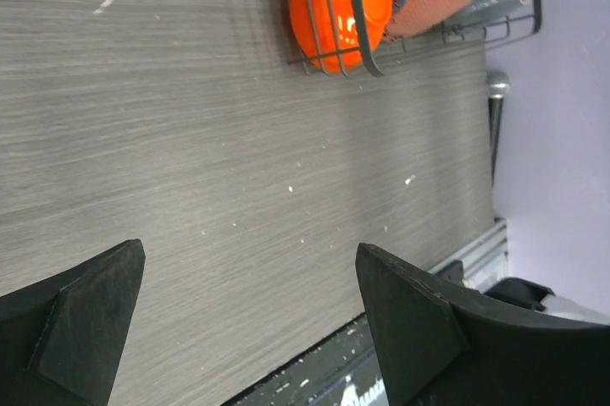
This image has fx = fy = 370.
**Question:** Where does the orange bowl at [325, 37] sit laterally compared with the fingertips in cm?
**Answer:** Estimate: 7.2 cm to the right.

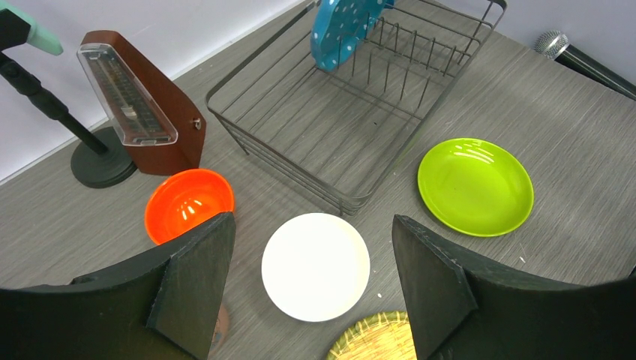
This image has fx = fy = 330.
**Question:** Where does the lime-green plate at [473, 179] sit laterally compared with the fingertips in cm?
**Answer:** Estimate: 22.4 cm to the right.

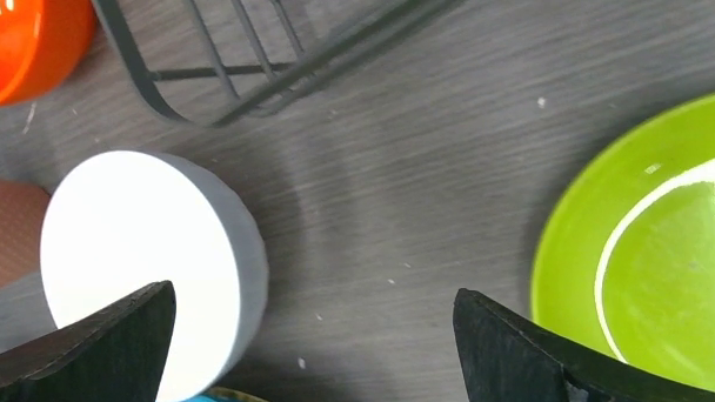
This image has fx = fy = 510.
**Question:** Where does the white bowl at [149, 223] sit laterally compared with the fingertips in cm?
**Answer:** Estimate: 7.4 cm to the left.

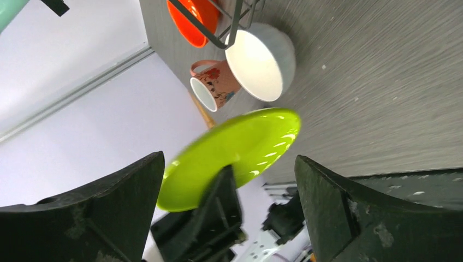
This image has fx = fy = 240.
**Question:** Where does the lime-green plate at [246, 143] sit laterally compared with the fingertips in cm?
**Answer:** Estimate: 1.6 cm to the right.

